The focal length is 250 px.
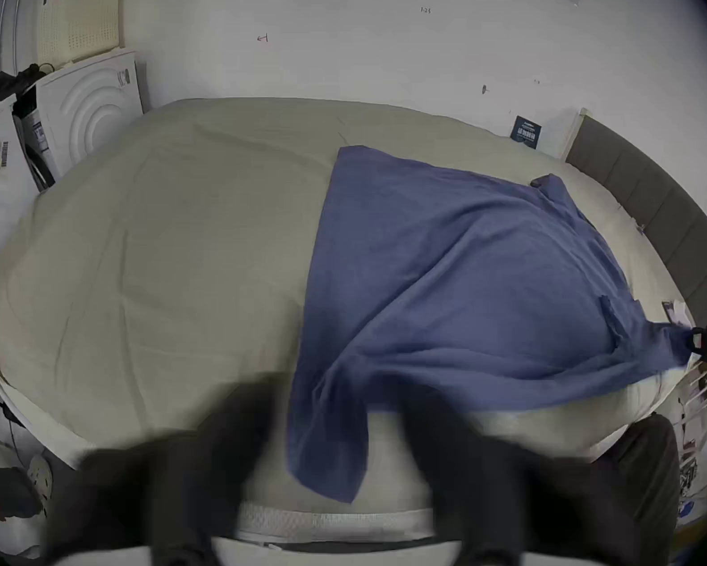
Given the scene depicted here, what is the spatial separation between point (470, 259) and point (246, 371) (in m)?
0.261

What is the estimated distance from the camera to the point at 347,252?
0.263 meters

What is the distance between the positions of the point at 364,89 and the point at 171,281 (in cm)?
105.4

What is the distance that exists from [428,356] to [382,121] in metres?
0.716

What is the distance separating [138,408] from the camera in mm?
138

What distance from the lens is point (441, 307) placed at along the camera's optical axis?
0.685 ft

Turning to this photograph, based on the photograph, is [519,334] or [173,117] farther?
[173,117]

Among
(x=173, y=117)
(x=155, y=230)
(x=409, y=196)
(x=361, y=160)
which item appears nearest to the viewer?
(x=155, y=230)

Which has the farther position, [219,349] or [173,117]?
[173,117]

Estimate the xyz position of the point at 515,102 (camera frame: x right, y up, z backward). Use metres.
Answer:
(0.790, 0.840, -0.842)

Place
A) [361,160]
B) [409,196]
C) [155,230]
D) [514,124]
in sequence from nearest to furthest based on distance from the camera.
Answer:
[155,230], [409,196], [361,160], [514,124]

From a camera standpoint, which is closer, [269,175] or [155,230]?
[155,230]

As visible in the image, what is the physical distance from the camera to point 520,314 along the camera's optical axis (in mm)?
217

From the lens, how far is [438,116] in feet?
2.889

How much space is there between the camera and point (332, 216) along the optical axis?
298 millimetres

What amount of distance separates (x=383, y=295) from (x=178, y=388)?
194mm

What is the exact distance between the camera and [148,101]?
2.488ft

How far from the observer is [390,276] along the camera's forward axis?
24.9 centimetres

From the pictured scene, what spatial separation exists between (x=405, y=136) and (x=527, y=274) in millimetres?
480

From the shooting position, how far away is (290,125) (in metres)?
0.522

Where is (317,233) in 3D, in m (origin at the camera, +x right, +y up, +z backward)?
(-0.040, 0.055, -0.277)

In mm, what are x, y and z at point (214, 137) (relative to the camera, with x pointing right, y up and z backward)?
(-308, 325, -448)

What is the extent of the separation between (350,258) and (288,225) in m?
0.086
